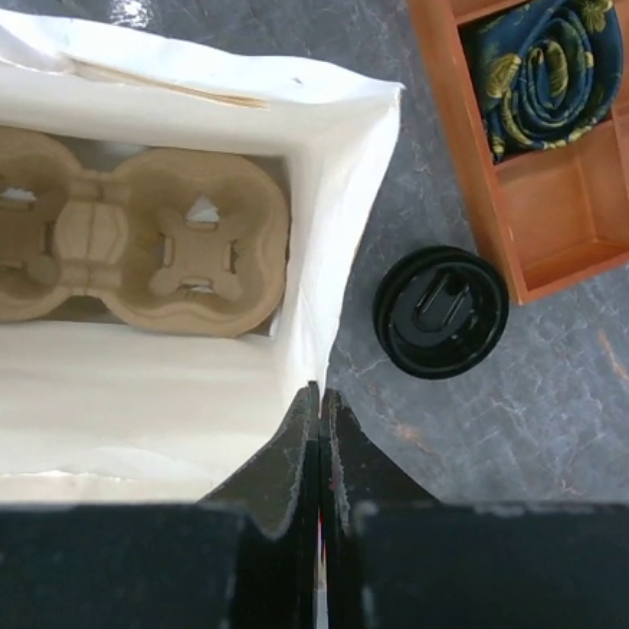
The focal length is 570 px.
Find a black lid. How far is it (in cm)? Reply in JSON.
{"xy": [441, 305], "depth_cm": 38.3}
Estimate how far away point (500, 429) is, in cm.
44.0
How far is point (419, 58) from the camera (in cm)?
36.0
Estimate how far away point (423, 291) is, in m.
0.376
